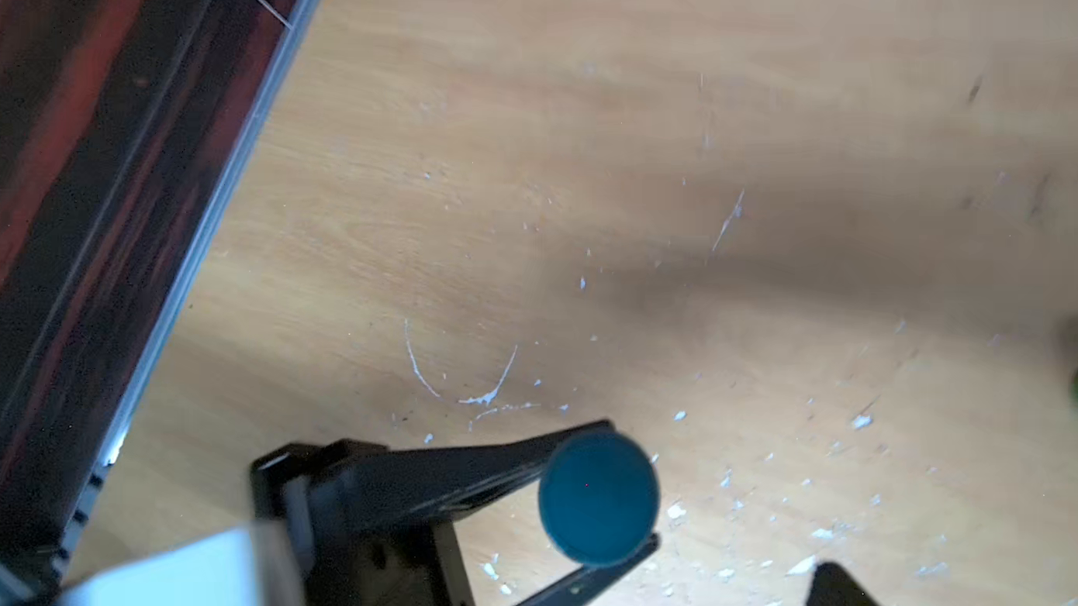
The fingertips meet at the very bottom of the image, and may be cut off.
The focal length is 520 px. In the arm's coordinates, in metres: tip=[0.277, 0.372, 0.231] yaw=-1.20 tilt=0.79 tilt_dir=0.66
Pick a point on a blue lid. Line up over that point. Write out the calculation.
Blue lid: pixel (599, 485)
Going straight down, the gripper lands at: (714, 506)
Gap right in the image ≈ -0.012 m
Gap up in the image ≈ 0.016 m
Image right, in the arm's axes = (cos(yaw), sin(yaw)) = (cos(-1.20), sin(-1.20)) = (0.362, -0.932)
Image up, in the arm's axes = (-sin(yaw), cos(yaw)) = (0.932, 0.362)
Move = gap right × image right + gap up × image up = -0.012 × (0.362, -0.932) + 0.016 × (0.932, 0.362) = (0.011, 0.017) m
Goal = tip + move = (0.277, 0.372) + (0.011, 0.017) = (0.288, 0.389) m
Length of the move = √(0.011² + 0.017²) = 0.02025 m
Lined up before moving (within 0.02 m)? 0.02025 ≥ 0.02, so no
